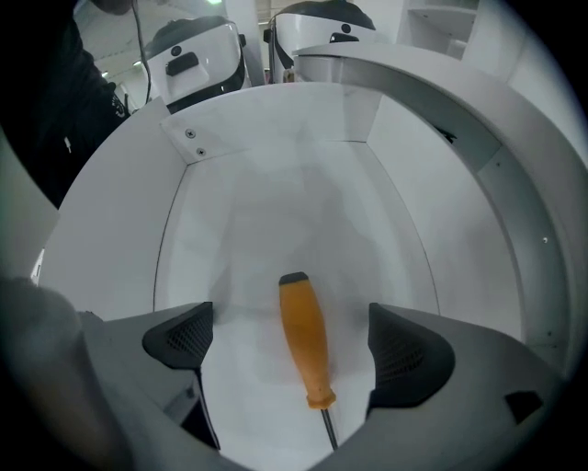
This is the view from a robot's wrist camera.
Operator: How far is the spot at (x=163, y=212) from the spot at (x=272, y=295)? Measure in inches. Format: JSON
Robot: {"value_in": 6.3}
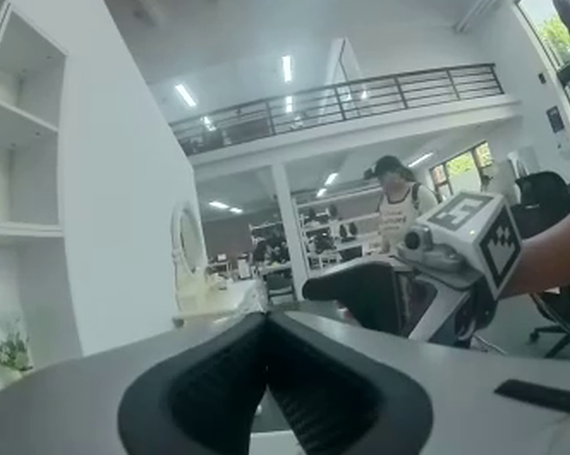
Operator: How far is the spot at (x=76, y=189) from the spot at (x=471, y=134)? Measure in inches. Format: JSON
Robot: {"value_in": 314.8}
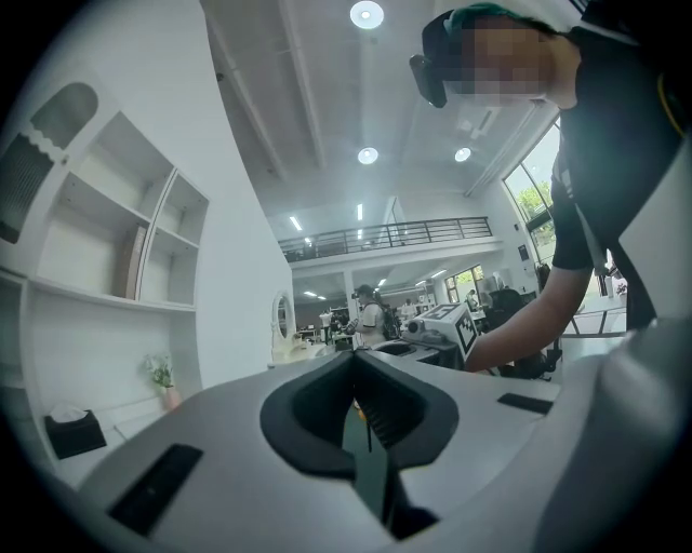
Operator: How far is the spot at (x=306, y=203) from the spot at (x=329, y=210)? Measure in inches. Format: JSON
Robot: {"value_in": 37.7}
